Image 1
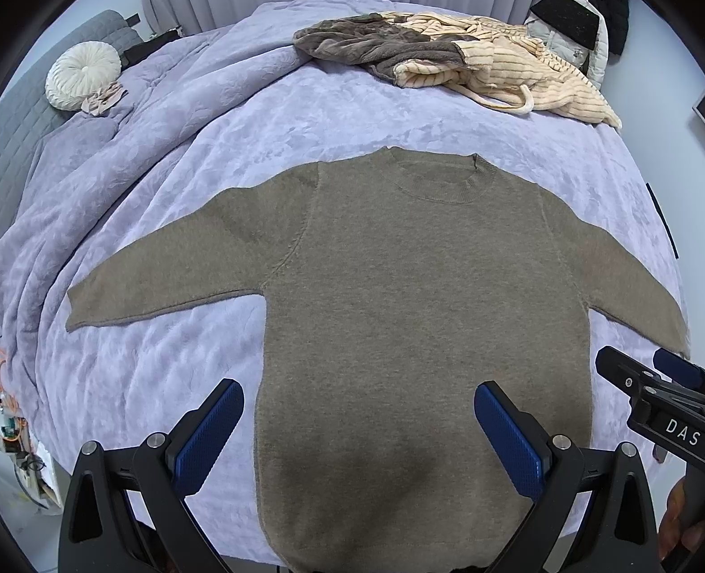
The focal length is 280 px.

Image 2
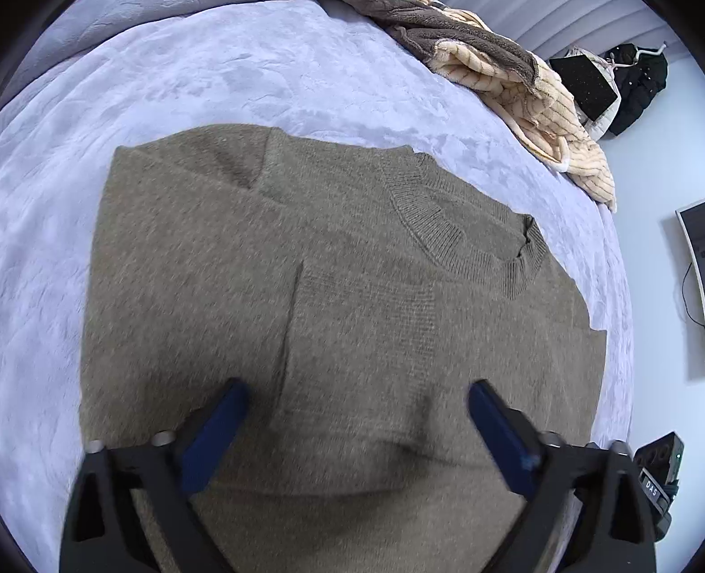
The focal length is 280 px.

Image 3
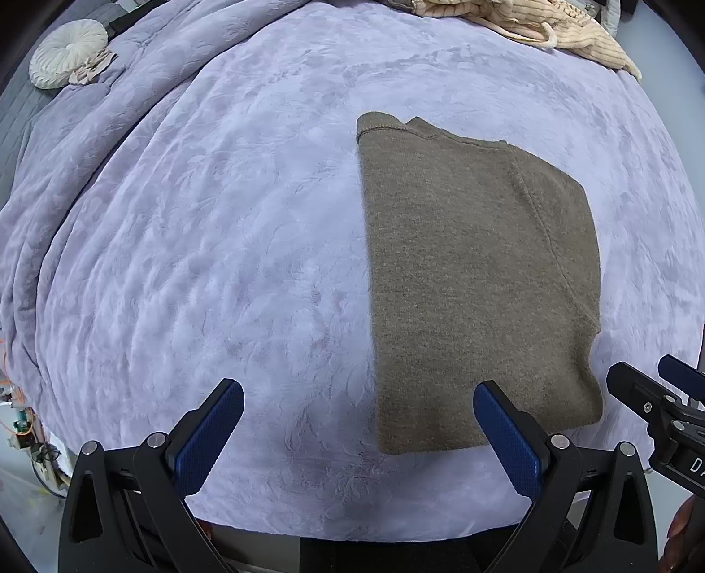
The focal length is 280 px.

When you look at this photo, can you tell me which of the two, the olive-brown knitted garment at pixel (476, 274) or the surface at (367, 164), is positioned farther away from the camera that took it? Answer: surface at (367, 164)
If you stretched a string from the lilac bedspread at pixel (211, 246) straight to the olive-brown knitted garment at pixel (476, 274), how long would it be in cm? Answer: 24.4
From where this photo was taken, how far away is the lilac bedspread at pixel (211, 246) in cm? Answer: 25.3
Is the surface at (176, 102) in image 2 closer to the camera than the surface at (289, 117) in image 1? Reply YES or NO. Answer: YES.
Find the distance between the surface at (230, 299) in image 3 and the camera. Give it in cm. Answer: 24.0
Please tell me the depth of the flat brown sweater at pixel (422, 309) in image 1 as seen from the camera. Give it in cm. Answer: 28.7
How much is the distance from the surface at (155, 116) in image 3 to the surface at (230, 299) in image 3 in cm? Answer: 35.8
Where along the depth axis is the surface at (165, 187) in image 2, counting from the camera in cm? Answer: 10.7
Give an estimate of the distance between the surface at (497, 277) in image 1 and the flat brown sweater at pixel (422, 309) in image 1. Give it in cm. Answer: 10.5
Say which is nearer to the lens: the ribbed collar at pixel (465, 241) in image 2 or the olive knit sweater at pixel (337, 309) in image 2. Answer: olive knit sweater
